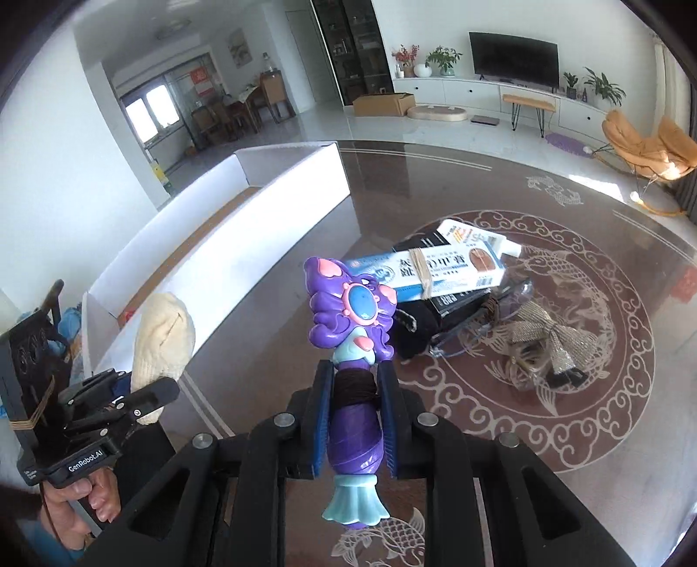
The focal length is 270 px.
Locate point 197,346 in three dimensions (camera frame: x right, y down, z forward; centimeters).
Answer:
(-20.0, 6.0, 29.7)

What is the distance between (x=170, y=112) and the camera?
3230 mm

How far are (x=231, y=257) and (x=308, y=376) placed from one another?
172 millimetres

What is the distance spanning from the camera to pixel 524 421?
170 millimetres

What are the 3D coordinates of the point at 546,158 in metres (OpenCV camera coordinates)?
(1.357, -0.991, 1.326)

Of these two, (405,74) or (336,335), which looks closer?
(336,335)

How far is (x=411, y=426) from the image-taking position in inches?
2.96

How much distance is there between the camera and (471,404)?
193 mm

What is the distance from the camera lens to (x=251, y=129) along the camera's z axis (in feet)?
11.31

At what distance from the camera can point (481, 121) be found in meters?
1.84

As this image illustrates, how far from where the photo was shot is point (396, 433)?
0.07 meters

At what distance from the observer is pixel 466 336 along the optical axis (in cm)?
23.2

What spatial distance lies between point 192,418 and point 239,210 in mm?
251

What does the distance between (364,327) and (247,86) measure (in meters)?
5.33

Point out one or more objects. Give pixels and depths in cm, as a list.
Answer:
- silver bow (551, 344): 16.1 cm
- blue-and-white carton (440, 266): 21.8 cm

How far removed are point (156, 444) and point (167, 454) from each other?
0.082 ft

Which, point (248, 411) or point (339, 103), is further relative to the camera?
point (339, 103)

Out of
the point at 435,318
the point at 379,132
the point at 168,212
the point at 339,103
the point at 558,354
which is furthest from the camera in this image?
the point at 339,103
